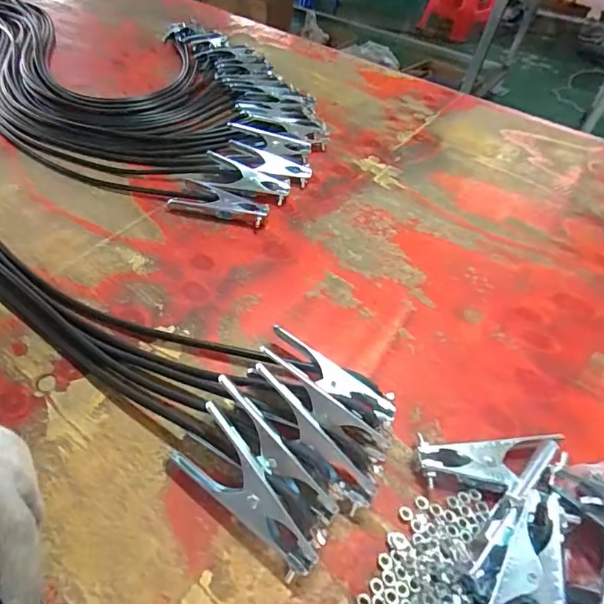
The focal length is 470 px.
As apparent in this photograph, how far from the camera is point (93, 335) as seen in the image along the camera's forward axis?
47.1 centimetres

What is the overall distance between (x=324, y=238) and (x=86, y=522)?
1.388 ft

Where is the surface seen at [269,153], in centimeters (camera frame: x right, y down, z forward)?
(-5.4, -24.2, 72.9)

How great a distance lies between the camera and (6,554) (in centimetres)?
23.1

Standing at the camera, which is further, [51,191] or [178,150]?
[178,150]

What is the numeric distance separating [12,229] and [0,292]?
117 millimetres

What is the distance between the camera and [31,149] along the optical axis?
26.51 inches

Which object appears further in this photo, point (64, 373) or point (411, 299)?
point (411, 299)

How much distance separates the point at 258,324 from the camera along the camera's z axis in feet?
1.717

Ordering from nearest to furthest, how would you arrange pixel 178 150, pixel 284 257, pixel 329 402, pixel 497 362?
1. pixel 329 402
2. pixel 497 362
3. pixel 284 257
4. pixel 178 150

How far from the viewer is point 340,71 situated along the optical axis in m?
1.036

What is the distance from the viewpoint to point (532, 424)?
0.502 meters

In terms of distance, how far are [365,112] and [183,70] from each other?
387mm

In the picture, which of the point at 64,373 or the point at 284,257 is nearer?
the point at 64,373

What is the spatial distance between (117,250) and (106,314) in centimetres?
10.7

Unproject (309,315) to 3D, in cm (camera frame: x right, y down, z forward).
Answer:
(0.5, 1.3, 54.5)

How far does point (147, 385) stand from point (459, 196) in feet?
1.808

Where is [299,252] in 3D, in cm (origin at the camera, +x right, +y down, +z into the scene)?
(-0.7, -6.8, 61.3)

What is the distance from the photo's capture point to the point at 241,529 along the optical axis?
0.389m

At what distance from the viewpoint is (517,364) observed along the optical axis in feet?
1.788

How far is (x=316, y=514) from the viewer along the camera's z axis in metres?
0.389

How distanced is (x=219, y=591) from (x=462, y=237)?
1.707 feet

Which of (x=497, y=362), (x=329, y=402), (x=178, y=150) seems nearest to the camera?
(x=329, y=402)
